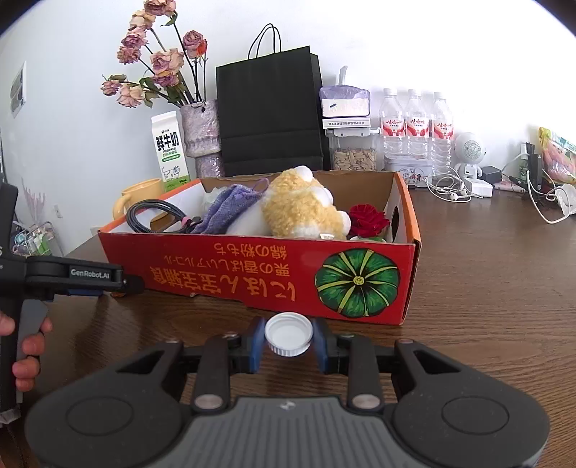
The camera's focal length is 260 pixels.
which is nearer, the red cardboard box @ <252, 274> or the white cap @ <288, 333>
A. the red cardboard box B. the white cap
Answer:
B. the white cap
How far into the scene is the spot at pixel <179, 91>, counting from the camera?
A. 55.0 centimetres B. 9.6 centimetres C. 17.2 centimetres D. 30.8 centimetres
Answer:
A. 55.0 centimetres
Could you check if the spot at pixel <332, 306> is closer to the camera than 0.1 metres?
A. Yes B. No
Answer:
B. No
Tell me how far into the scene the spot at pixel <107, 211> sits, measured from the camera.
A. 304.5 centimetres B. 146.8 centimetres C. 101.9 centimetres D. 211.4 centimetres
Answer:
C. 101.9 centimetres
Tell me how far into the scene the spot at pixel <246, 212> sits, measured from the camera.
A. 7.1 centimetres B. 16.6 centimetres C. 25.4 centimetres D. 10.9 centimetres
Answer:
C. 25.4 centimetres
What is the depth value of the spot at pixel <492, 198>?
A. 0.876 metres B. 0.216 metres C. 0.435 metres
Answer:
C. 0.435 metres
